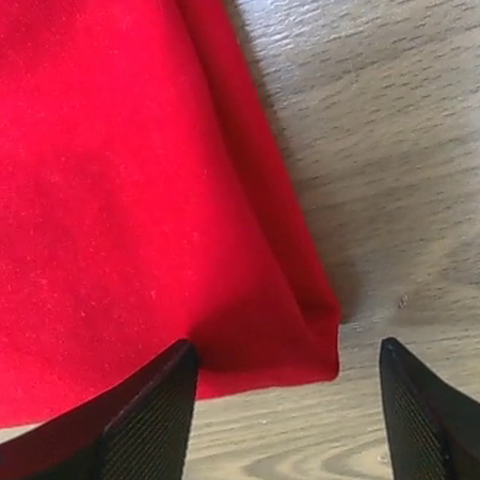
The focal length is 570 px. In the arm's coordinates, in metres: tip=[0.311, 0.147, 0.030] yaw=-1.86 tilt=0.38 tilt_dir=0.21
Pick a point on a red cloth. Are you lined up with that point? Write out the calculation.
Red cloth: pixel (66, 197)
Where the gripper would land: (285, 348)
Error right in the picture ≈ -0.055 m
Error up in the picture ≈ 0.039 m
Picture right, in the arm's axes = (cos(yaw), sin(yaw)) = (cos(-1.86), sin(-1.86)) = (-0.285, -0.958)
Picture up, in the arm's axes = (-sin(yaw), cos(yaw)) = (0.958, -0.285)
Move = error right × picture right + error up × picture up = -0.055 × (-0.285, -0.958) + 0.039 × (0.958, -0.285) = (0.053, 0.042) m
Target = tip + move = (0.311, 0.147) + (0.053, 0.042) = (0.364, 0.189) m
Length of the move = √(0.053² + 0.042²) = 0.068 m
Lined up (within 0.02 m)? 0.068 ≥ 0.02, so no
